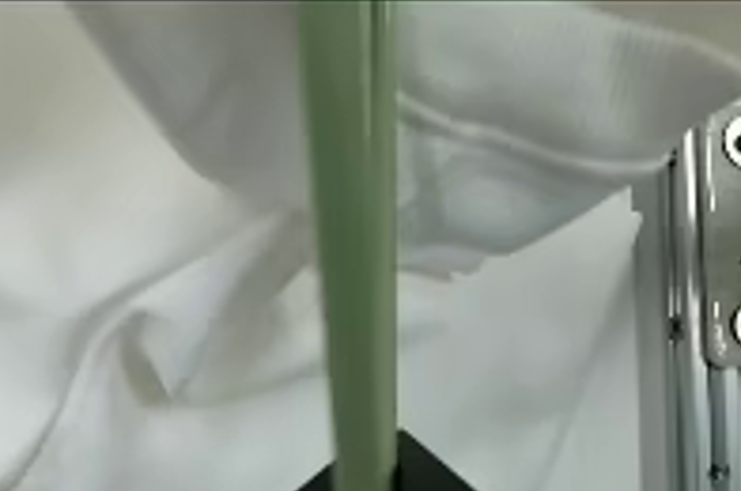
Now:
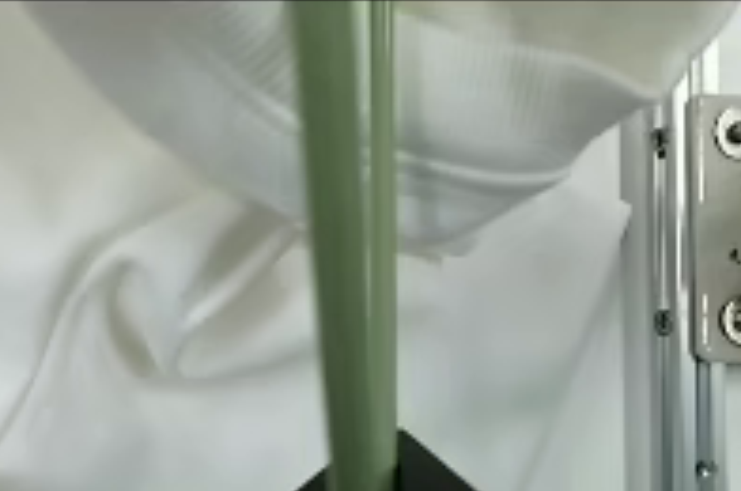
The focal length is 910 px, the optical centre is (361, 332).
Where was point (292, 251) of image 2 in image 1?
[299, 275]
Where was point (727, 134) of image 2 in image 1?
[736, 143]
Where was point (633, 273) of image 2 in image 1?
[644, 282]
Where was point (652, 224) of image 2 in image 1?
[663, 234]
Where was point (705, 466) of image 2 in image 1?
[719, 470]
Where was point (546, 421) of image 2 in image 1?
[559, 428]
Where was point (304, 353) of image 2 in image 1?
[310, 370]
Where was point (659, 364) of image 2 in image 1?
[672, 370]
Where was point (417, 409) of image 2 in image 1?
[424, 421]
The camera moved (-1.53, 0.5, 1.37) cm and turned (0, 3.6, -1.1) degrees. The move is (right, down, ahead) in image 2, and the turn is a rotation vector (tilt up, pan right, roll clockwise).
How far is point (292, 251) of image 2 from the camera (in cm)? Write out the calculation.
Same point in image 1: (299, 275)
Lens distortion: small
Corrected for the turn = (299, 275) rotated by (0, -3.6, 1.1) degrees = (242, 273)
Disparity in x = 242 - 292 = -50 px
Pixels from centre = 242 - 361 = -119 px
Depth = (focal length · move right - pixels from centre · move ahead) / disparity = (910 · (-1.53) - (-119) · 1.37) / (-50) = (-1392.3 - (-163.03)) / (-50) = -1229.27 / (-50) = 24.6 cm
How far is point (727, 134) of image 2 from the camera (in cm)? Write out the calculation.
Same point in image 1: (736, 143)
Lens distortion: small
Corrected for the turn = (736, 143) rotated by (0, -3.6, 1.1) degrees = (674, 154)
Disparity in x = 674 - 727 = -53 px
Pixels from centre = 674 - 361 = 313 px
Depth = (focal length · move right - pixels from centre · move ahead) / disparity = (910 · (-1.53) - 313 · 1.37) / (-53) = (-1392.3 - 428.81) / (-53) = -1821.11 / (-53) = 34.4 cm
